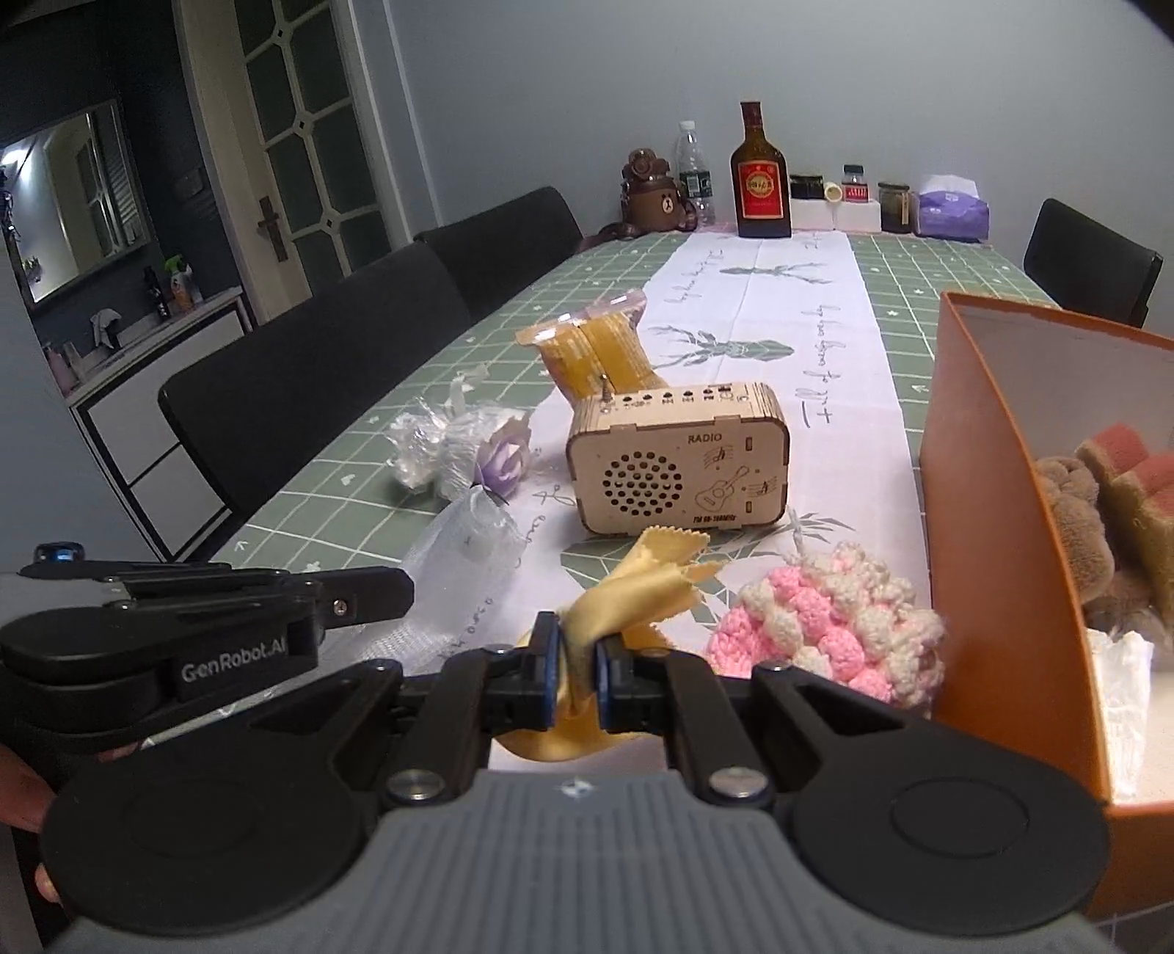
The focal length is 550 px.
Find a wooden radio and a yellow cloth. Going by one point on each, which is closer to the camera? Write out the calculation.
Wooden radio: at (679, 467), depth: about 28.1 cm
Yellow cloth: at (646, 588), depth: about 12.7 cm
Comparison: 12.7 < 28.1
Closer to the camera: yellow cloth
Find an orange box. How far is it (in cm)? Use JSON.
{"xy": [984, 529], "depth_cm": 16.6}
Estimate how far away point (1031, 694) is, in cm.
9.9
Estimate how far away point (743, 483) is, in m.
0.281
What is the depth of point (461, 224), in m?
0.766
